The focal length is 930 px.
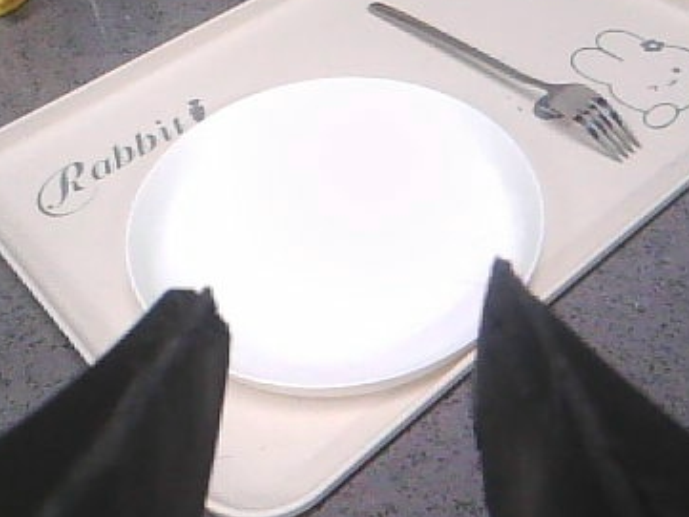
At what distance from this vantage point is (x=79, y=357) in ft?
1.310

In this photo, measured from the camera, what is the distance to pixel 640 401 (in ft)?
0.307

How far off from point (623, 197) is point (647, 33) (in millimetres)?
130

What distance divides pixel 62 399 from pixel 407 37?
45.8 cm

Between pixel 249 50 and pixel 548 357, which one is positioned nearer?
pixel 548 357

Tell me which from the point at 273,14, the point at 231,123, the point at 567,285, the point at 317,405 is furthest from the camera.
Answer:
the point at 273,14

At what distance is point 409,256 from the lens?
1.353 ft

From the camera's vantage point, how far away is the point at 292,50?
523 millimetres

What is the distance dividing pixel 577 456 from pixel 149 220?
1.149ft

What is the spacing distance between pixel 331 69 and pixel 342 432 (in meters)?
0.223

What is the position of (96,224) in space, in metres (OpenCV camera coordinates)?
(-0.117, -0.016, 0.445)

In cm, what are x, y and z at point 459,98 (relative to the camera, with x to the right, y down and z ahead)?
(6.0, -8.4, 48.6)

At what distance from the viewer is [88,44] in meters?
0.547

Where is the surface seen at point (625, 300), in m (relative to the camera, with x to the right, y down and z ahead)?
(0.117, 0.017, 0.396)

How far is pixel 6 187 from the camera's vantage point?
467 mm

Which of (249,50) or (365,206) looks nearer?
(365,206)

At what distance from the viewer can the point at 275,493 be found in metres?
0.350

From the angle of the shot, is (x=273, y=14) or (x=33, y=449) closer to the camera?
(x=33, y=449)

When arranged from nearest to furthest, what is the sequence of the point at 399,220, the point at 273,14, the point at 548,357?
the point at 548,357 → the point at 399,220 → the point at 273,14

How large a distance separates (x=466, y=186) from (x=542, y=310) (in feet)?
1.067

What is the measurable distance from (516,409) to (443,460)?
0.251 m

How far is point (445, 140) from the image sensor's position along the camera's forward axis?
0.450m

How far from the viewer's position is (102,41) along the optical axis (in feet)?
1.802
